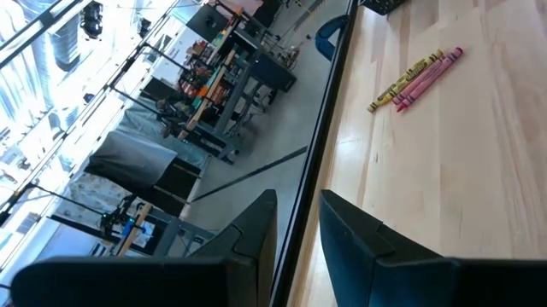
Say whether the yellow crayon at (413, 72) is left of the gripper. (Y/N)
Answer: N
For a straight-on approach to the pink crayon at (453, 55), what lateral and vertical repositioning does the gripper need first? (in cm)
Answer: 19.0 cm right / 5.6 cm up
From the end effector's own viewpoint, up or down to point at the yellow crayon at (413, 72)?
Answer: up
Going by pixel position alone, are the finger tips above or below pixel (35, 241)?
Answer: above
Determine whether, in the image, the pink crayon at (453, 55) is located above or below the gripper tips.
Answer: above
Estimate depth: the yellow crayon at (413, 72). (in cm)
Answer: approximately 35.1 cm
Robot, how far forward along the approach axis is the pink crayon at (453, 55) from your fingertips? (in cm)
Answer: approximately 23.3 cm
